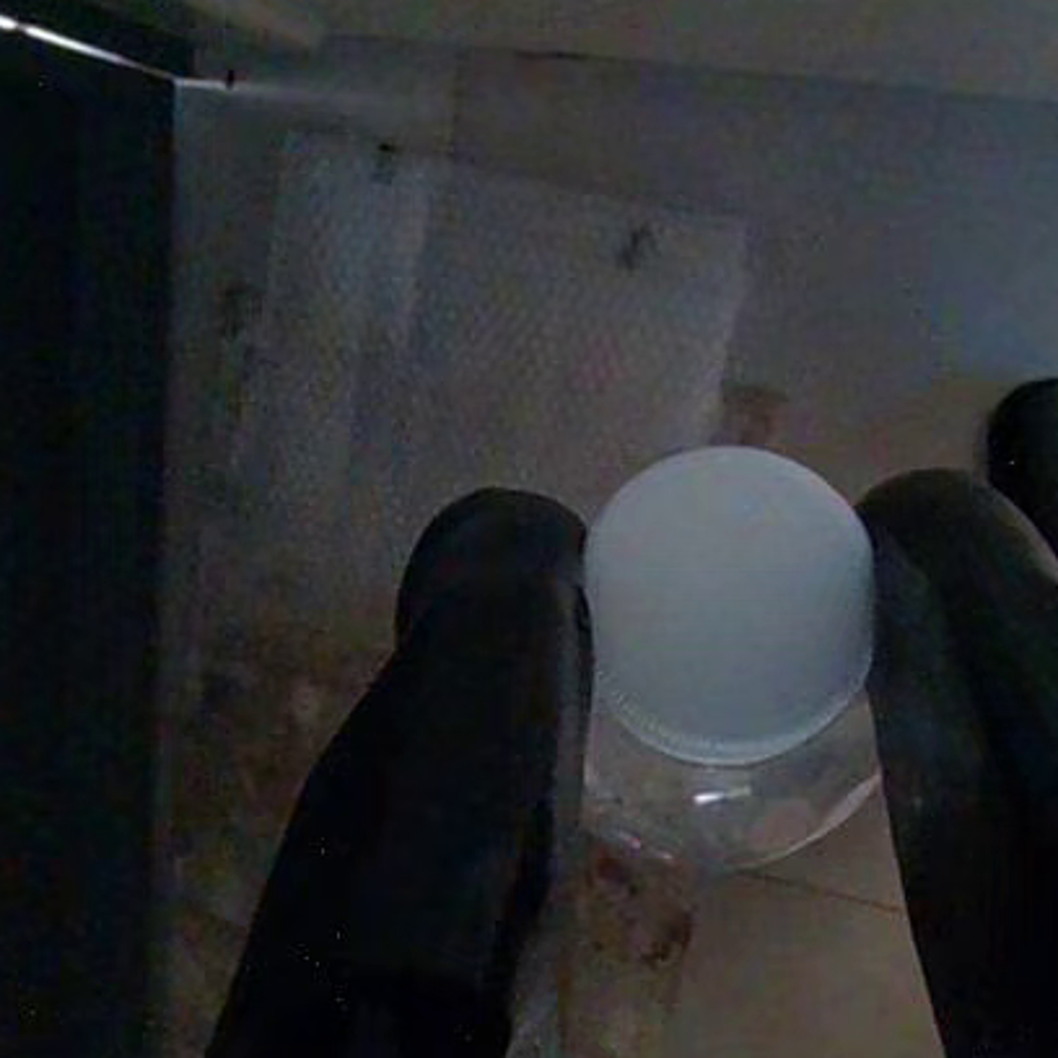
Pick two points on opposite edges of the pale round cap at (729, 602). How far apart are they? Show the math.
Actual size ≈ 2.9 cm
Edge pixels: (729, 447), (729, 763)
Apparent size = 763 - 447 = 316 px
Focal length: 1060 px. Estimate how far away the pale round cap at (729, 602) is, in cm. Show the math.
Depth = focal length * actual size / apparent size = 1060 * 2.9 / 316 = 9.7 cm
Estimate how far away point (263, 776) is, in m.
0.783
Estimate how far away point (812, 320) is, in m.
0.622
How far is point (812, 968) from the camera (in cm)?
71.0
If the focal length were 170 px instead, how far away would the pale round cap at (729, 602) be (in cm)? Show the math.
Depth = focal length * actual size / apparent size = 170 * 2.9 / 316 = 1.6 cm
